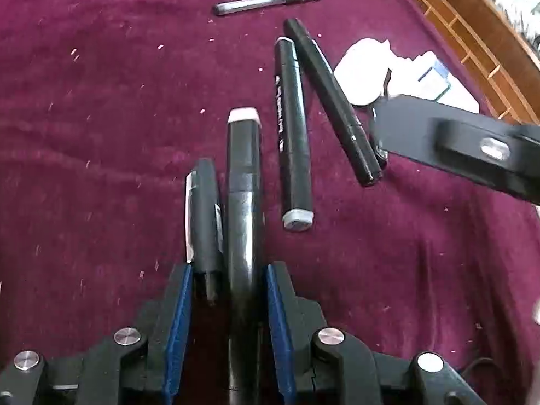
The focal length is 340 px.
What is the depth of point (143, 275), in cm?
13.0
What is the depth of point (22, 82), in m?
0.149
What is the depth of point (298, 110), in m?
0.181
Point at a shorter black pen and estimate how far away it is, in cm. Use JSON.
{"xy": [203, 218], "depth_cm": 13.0}
